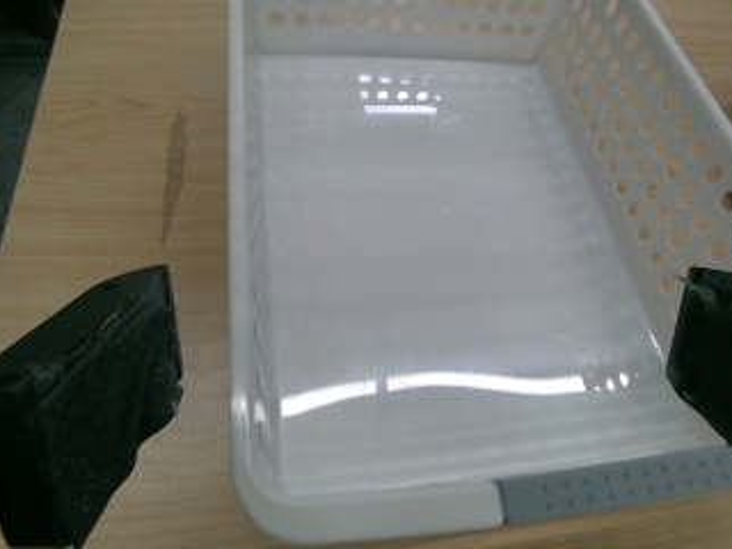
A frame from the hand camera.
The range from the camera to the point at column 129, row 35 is 30.6cm.
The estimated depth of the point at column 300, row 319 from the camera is 22.7cm.
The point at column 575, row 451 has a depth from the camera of 21.4cm.
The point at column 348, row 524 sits 13.5cm from the camera.
